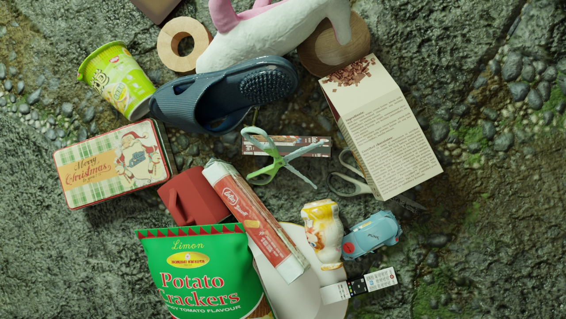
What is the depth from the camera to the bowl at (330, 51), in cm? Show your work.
Edge pixels: (300, 60), (367, 26)
Real size parallel to the image plane: about 12.2 cm
Apparent size = sqrt((367 - 300)^2 + (60 - 26)^2) = 75 px
Focal length: about 410 px
Depth = focal length * real size / apparent size = 410 * 12.2 / 75 = 66.7 cm
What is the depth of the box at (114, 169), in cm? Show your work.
Edge pixels: (60, 180), (170, 145)
Real size parallel to the image plane: about 20.4 cm
Apparent size = sqrt((170 - 60)^2 + (180 - 145)^2) = 115 px
Depth = focal length * real size / apparent size = 410 * 20.4 / 115 = 72.7 cm
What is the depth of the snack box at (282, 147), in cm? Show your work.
Edge pixels: (241, 144), (331, 147)
Real size parallel to the image plane: about 14.7 cm
Apparent size = sqrt((331 - 241)^2 + (147 - 144)^2) = 90 px
Depth = focal length * real size / apparent size = 410 * 14.7 / 90 = 67.0 cm
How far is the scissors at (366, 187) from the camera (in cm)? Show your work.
Edge pixels: (340, 153), (420, 215)
Real size parallel to the image plane: about 16.3 cm
Apparent size = sqrt((420 - 340)^2 + (215 - 153)^2) = 101 px
Depth = focal length * real size / apparent size = 410 * 16.3 / 101 = 66.2 cm
